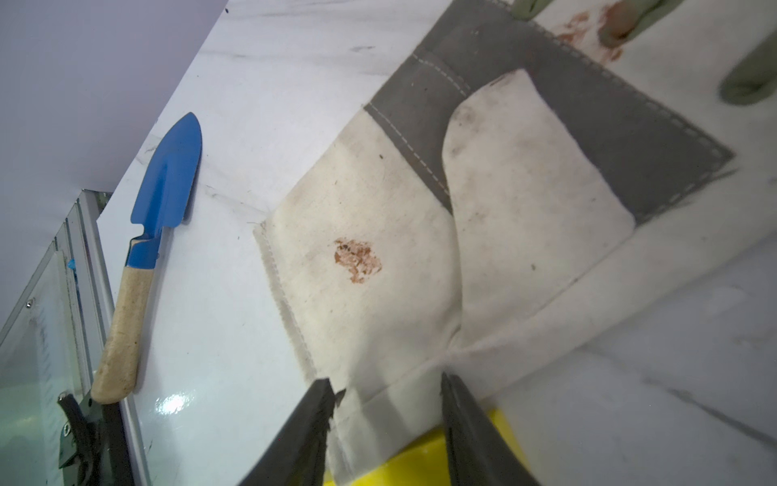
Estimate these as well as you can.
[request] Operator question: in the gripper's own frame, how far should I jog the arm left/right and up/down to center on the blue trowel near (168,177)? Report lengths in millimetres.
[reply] Left 174mm, up 33mm.
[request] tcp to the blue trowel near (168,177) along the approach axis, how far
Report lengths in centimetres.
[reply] About 15cm.
